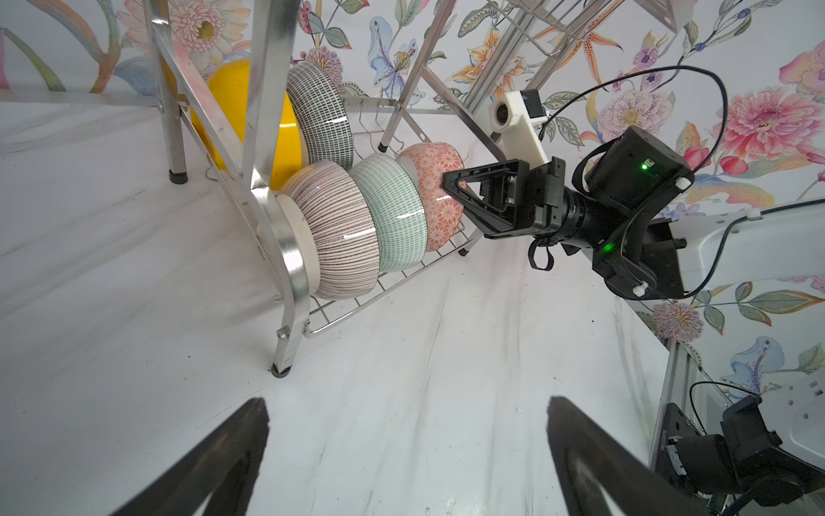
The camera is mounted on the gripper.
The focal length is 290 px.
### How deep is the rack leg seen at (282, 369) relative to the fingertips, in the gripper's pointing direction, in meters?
0.119m

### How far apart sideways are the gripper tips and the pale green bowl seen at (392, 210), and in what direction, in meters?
left: 0.010m

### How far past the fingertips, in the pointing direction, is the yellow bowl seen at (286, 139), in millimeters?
198mm

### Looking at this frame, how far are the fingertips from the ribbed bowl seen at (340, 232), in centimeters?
13.4cm

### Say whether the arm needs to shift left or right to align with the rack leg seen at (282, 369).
left

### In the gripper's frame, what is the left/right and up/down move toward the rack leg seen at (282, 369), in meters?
left: 0.106m, down: 0.108m

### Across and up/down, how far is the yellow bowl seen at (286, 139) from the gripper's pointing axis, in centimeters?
left: 10.0cm, up: 5.7cm

